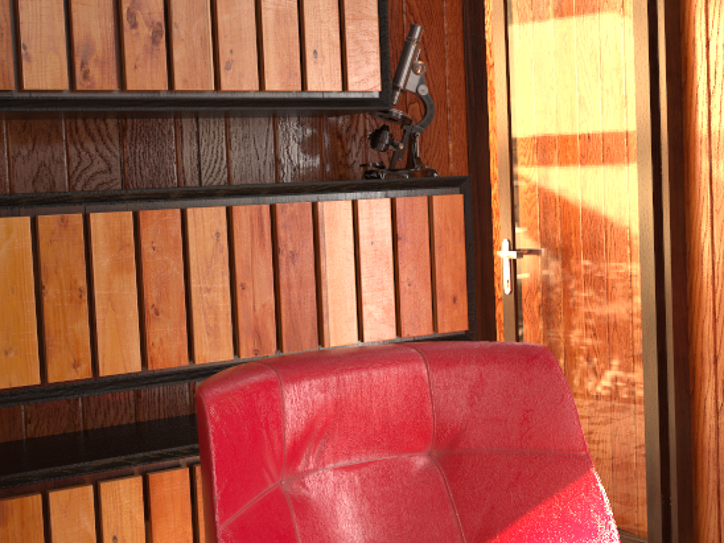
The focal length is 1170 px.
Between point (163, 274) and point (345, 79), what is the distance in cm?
57

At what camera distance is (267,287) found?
2431 millimetres

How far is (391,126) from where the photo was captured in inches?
114

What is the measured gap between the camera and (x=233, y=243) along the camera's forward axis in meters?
2.40

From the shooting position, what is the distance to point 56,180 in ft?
8.35

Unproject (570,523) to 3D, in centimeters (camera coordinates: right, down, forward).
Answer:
(30, 36, 167)

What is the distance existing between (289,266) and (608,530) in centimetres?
102

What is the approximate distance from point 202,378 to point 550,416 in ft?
3.01

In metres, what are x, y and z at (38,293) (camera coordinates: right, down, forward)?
(-0.60, 0.04, 2.25)

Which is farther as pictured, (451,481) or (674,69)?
(674,69)

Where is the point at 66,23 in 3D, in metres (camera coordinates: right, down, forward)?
(-0.55, -0.47, 2.25)

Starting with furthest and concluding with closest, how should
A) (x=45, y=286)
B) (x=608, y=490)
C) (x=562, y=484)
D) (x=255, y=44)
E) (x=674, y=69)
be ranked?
(x=608, y=490) → (x=674, y=69) → (x=255, y=44) → (x=45, y=286) → (x=562, y=484)

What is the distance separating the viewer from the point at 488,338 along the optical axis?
3065 millimetres

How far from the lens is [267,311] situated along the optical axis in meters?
2.43

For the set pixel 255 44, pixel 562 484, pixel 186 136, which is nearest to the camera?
pixel 562 484

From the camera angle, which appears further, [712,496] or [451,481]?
[712,496]

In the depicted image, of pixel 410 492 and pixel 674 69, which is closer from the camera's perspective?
pixel 410 492

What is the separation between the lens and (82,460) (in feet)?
7.59

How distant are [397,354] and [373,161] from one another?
3.96 feet

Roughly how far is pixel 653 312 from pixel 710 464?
1.55 feet

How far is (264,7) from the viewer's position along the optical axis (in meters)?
2.40

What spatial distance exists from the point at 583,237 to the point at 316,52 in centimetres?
147

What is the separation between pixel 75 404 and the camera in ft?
8.49
